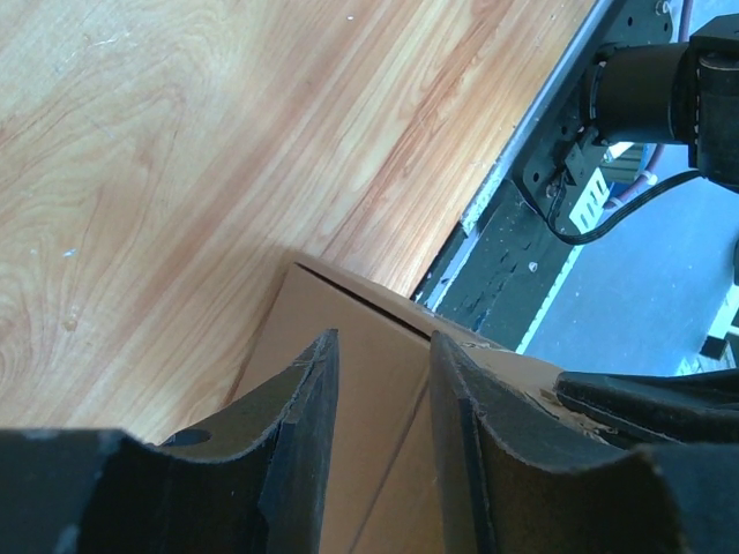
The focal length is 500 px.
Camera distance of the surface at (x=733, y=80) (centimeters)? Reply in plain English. From the viewpoint of this photo, the surface at (x=733, y=80) is 24.5 centimeters away.
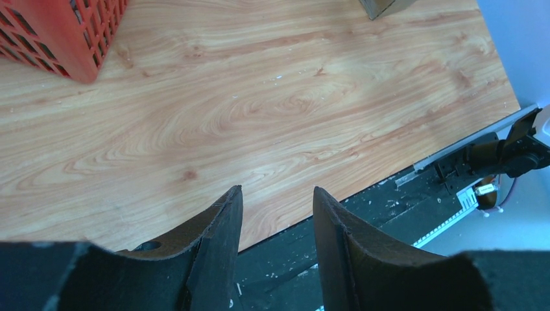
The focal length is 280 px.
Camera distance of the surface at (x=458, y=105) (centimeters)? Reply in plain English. From the viewpoint of this photo, the surface at (x=458, y=105) is 57.5 centimeters away.
